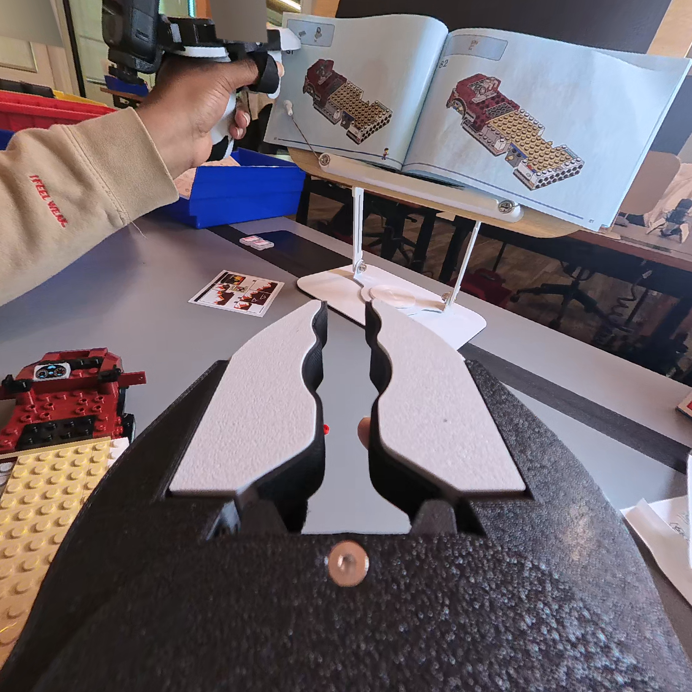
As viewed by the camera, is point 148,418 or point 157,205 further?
point 157,205

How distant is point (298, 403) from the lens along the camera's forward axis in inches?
3.23

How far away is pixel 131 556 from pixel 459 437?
0.06m

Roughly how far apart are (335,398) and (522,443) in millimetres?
220

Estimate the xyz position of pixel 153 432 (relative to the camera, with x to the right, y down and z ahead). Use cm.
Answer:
(-4.2, 1.8, 7.5)

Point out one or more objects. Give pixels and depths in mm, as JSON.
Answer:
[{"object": "sticker sheet", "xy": [236, 292], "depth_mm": 408}, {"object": "grey table", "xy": [127, 305], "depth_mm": 345}, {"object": "blue bin", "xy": [241, 192], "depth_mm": 592}]

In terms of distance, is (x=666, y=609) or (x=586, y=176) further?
(x=586, y=176)

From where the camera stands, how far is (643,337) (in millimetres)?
1739

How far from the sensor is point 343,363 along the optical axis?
1.078ft

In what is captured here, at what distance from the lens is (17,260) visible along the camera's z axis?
0.793ft

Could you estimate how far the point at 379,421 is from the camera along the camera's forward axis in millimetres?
78

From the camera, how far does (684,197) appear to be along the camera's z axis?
6.083ft

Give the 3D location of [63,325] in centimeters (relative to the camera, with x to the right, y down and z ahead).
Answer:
(-25.1, -1.9, 30.2)

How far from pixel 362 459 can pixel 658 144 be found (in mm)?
1560

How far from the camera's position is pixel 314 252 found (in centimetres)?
57.3

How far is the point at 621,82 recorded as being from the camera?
0.25 metres

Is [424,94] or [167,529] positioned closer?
[167,529]
